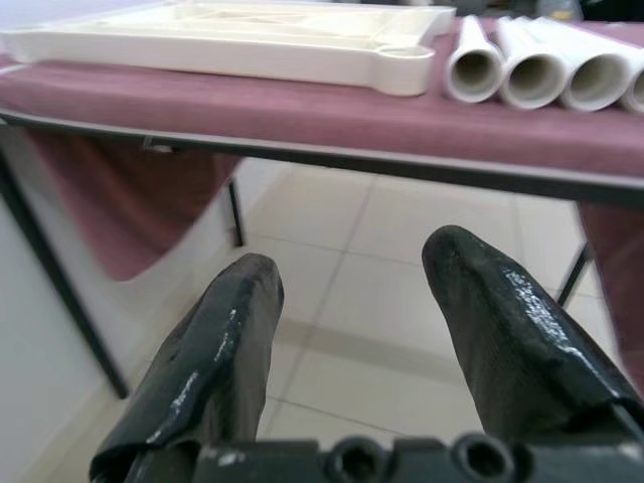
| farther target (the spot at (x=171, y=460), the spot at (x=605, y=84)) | the spot at (x=605, y=84) |
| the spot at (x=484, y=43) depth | 36.5 cm |
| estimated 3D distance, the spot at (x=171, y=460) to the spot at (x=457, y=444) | 4.3 cm |
